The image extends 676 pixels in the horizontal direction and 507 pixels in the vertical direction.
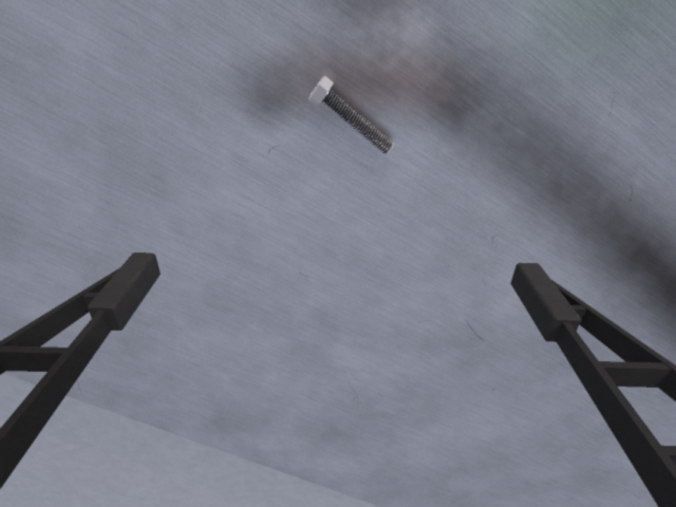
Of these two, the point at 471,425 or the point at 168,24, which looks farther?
the point at 471,425

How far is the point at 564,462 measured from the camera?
28.9 cm

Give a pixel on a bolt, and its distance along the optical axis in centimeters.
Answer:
[349,114], 15.1 centimeters

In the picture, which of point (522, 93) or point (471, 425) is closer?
point (522, 93)

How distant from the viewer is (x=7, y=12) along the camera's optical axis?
0.473 feet

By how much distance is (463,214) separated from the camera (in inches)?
7.06

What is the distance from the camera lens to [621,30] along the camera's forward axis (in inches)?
5.32

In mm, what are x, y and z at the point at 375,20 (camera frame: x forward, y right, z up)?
(138, 13, 82)

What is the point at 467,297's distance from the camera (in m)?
0.21

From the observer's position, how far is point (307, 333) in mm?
229

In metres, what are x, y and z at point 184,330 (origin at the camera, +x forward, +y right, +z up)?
(0.235, -0.091, -0.046)

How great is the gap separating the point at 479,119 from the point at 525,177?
0.111ft

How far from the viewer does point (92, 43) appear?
0.15m

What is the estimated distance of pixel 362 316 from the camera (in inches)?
8.62

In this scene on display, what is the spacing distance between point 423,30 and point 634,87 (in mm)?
81

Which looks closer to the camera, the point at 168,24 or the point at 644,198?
the point at 168,24

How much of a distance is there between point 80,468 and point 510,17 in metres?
2.87

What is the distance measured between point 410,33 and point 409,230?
0.269ft
